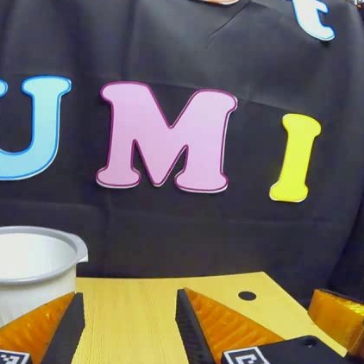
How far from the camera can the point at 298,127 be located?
56.2 cm

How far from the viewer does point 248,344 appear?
8.4 centimetres

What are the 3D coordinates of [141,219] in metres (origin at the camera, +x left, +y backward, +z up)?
(0.076, -0.518, -0.082)

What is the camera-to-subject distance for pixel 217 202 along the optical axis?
1.785 ft

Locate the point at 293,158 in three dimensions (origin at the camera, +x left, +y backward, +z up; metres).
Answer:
(-0.247, -0.570, 0.059)

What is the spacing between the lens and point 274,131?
0.553 meters

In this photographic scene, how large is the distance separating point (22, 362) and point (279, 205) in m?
0.583

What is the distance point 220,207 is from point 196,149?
0.454 ft

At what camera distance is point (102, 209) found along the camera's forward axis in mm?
499

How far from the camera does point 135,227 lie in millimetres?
517

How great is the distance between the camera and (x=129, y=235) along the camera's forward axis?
51.5 centimetres

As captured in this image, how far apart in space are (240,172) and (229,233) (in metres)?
0.142

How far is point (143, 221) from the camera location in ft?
1.705

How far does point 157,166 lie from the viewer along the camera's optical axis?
50.5 centimetres

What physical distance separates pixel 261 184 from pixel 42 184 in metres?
0.432

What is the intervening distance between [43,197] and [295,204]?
0.529 metres

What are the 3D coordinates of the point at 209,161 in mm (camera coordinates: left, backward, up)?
(-53, -523, 44)
